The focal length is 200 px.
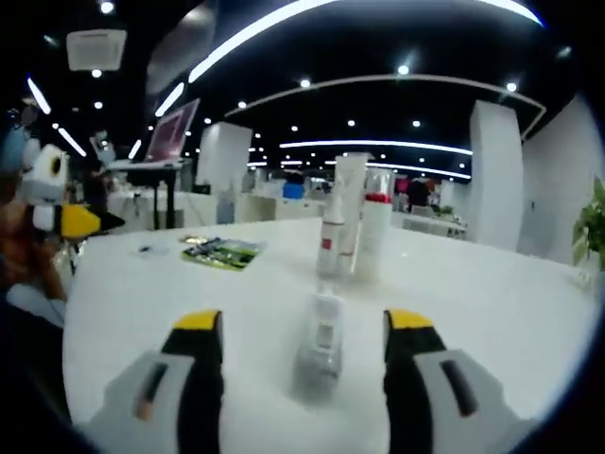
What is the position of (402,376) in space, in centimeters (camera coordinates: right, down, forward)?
(3.9, 6.0, 5.4)

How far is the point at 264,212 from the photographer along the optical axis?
3.671 meters

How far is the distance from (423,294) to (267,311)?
22.2cm

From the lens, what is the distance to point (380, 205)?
253 mm

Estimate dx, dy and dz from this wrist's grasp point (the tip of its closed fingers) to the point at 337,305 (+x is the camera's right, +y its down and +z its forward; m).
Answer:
(0.018, 0.013, 0.031)

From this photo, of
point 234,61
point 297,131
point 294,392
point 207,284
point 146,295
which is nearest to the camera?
point 294,392

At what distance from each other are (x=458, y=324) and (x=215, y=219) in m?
2.199

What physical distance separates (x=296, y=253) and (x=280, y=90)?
358.5cm

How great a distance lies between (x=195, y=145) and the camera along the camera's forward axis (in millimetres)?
4504

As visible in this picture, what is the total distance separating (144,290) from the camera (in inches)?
6.75

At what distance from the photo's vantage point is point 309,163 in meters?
5.085

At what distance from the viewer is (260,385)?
9.8 centimetres

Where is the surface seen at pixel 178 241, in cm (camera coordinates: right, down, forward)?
(-27.7, 3.5, 37.3)

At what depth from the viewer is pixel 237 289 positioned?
0.228 meters

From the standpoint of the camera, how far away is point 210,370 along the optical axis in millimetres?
58

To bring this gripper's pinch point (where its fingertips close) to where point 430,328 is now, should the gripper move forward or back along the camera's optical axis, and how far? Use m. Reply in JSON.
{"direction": "back", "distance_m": 0.051}

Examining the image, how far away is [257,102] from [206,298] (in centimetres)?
408.9

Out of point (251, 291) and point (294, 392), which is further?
point (251, 291)

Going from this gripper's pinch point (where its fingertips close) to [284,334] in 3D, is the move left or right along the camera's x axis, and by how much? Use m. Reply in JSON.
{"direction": "left", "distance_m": 0.029}

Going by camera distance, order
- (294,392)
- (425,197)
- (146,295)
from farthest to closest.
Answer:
1. (425,197)
2. (146,295)
3. (294,392)

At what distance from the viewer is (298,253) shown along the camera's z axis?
0.412 metres

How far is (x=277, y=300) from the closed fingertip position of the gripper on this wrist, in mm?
104

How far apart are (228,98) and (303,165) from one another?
103.13 inches

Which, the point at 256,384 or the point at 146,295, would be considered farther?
the point at 146,295

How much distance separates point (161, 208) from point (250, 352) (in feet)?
6.475

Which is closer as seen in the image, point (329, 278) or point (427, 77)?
point (329, 278)

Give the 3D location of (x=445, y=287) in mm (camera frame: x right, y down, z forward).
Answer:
(244, 106, 265)
